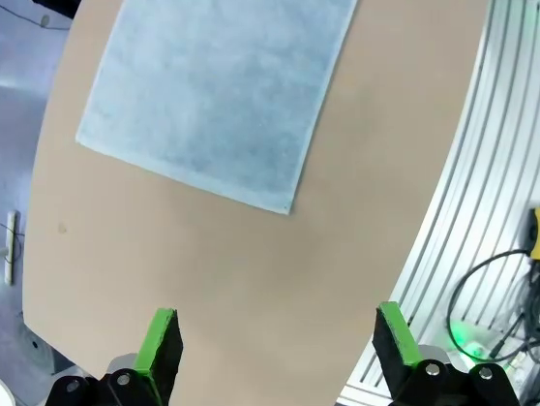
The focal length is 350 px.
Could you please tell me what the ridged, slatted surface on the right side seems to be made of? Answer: Metal, probably aluminium
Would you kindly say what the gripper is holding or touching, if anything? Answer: Nothing
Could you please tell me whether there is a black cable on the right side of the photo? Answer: Yes, a black cable is looped on the right side.
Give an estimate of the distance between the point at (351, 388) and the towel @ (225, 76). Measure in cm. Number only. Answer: 55.9
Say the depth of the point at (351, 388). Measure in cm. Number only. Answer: 57.1
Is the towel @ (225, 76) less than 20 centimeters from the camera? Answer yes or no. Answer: No
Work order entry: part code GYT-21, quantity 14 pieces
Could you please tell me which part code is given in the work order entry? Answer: GYT-21
